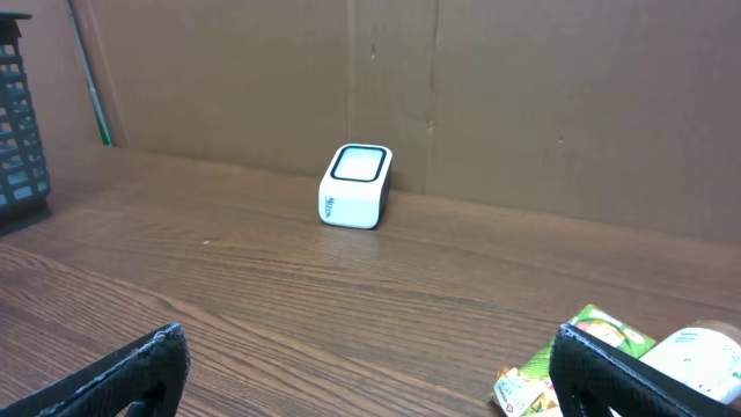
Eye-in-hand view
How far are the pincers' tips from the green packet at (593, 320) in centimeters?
28.7 centimetres
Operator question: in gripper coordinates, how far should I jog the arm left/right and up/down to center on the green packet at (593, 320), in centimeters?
18.5 centimetres to the right; 14.0 centimetres down
